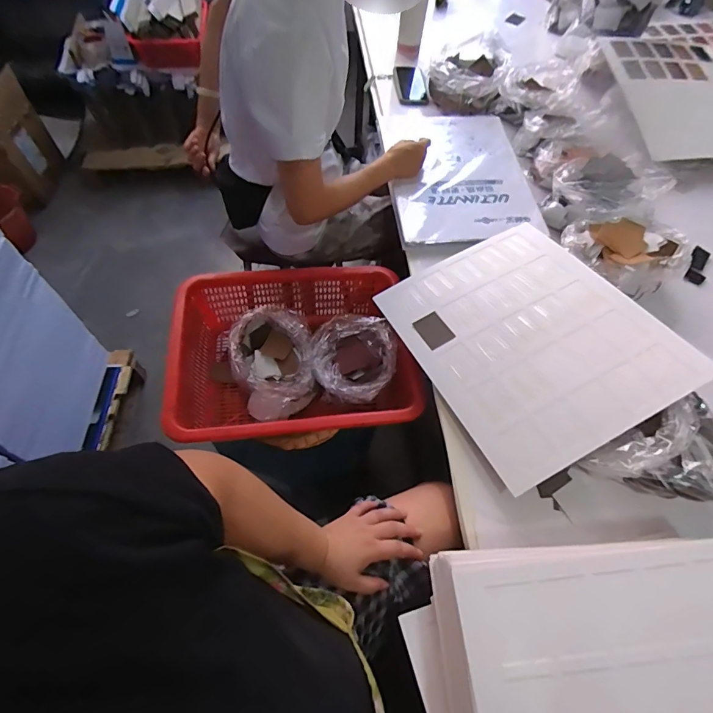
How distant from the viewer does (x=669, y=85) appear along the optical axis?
3.510 ft

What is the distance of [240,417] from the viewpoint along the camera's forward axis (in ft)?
2.81

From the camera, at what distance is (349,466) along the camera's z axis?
1121 millimetres

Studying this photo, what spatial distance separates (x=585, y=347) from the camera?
2.141 feet

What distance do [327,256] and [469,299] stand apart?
35.4 cm

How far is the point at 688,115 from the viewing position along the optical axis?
1.08 meters

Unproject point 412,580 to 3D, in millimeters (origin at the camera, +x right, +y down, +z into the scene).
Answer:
(79, 312, 589)

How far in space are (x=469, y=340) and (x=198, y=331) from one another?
54.9cm

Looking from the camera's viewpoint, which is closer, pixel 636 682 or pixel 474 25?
pixel 636 682

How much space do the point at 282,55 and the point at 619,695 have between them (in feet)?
2.77

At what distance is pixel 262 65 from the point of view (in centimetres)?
58.2

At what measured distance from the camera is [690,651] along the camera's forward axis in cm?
42.9

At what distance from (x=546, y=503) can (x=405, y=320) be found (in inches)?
14.44

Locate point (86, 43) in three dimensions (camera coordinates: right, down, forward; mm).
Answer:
(-981, -1136, 1535)

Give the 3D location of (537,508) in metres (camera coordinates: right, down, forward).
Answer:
(0.261, 0.220, 0.609)

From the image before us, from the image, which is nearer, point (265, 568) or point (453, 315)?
point (265, 568)

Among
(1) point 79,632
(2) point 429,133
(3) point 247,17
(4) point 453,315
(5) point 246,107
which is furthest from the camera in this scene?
(2) point 429,133

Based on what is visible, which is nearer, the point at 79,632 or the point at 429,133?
the point at 79,632

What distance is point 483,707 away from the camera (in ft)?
1.38

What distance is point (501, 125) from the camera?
1.02m

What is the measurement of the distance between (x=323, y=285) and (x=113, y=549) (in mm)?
783

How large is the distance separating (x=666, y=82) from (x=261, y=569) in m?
1.42

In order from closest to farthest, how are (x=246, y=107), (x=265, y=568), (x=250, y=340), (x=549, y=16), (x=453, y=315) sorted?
(x=265, y=568), (x=246, y=107), (x=453, y=315), (x=250, y=340), (x=549, y=16)
